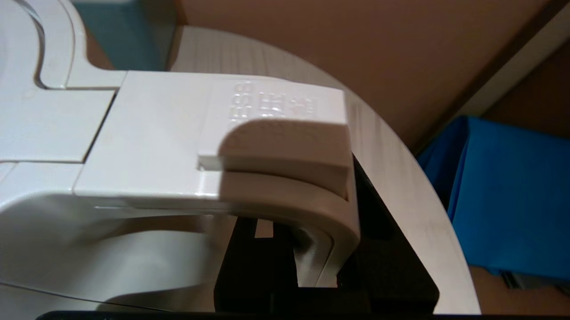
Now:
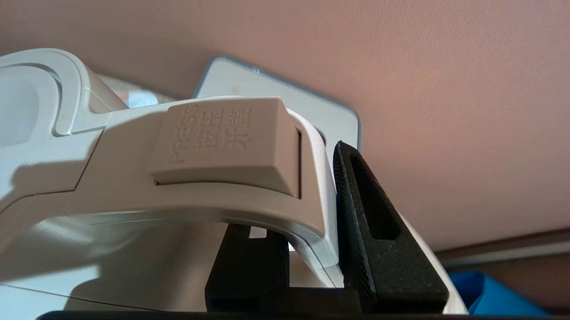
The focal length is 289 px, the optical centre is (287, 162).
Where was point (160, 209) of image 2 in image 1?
on the gripper
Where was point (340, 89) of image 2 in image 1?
out of view
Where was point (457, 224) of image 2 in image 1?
[408, 70]
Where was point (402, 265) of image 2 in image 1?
on the gripper
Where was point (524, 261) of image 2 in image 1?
[512, 86]
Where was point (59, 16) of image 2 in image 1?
out of view
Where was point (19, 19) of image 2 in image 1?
out of view
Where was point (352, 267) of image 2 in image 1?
on the gripper
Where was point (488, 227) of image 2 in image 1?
[446, 59]
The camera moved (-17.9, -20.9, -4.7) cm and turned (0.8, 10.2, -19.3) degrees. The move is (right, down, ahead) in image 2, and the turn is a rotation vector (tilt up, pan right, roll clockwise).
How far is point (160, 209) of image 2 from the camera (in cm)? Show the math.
Same point in image 1: it moves with the camera, so can't triangulate
Depth by eye ≈ 7.2 cm
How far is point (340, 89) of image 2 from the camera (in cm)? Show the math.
Same point in image 1: out of view, so can't triangulate
Depth by eye ≈ 28.4 cm
